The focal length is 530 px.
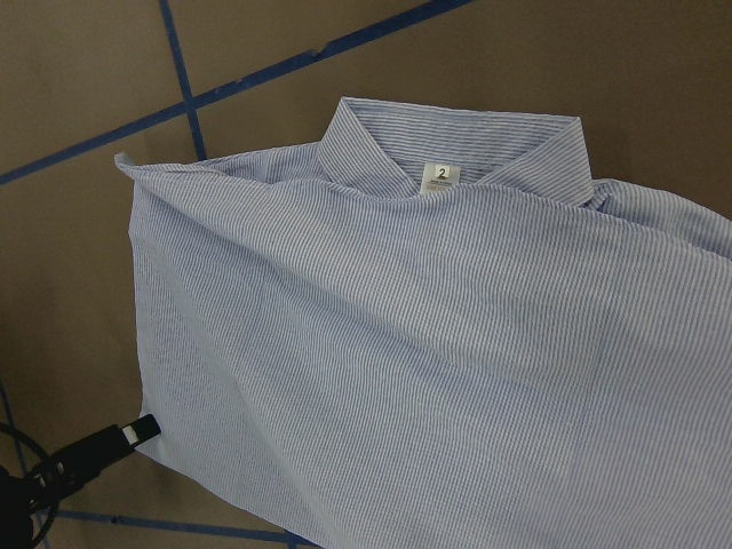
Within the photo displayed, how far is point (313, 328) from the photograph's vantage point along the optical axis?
0.397 meters

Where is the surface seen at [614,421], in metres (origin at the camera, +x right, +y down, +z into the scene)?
(0.151, 0.091, 0.322)

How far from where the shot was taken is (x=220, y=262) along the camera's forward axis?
0.433m

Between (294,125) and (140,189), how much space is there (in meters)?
0.149

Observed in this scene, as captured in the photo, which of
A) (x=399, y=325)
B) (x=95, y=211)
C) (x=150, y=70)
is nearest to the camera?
(x=399, y=325)

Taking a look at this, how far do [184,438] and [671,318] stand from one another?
1.301 ft

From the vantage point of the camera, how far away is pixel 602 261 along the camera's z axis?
308 mm

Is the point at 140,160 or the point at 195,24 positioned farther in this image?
the point at 140,160

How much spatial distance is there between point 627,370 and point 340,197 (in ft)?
0.711

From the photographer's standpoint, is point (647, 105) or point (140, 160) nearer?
point (647, 105)

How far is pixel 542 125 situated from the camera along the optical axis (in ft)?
1.056

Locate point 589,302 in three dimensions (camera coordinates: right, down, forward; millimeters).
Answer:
(130, 17, 309)

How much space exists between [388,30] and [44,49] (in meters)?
0.356

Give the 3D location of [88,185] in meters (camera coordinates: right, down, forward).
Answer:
(-0.267, -0.083, 0.506)

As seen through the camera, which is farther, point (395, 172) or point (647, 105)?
point (395, 172)

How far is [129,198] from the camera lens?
1.594 ft

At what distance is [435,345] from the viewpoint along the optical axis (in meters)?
0.351

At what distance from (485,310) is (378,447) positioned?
0.135 meters

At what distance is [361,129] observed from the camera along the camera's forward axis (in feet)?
1.206

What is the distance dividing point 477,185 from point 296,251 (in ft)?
0.441

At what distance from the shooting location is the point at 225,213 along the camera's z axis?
0.401 meters

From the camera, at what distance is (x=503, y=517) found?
360mm

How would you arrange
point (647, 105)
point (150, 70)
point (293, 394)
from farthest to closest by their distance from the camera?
1. point (150, 70)
2. point (293, 394)
3. point (647, 105)
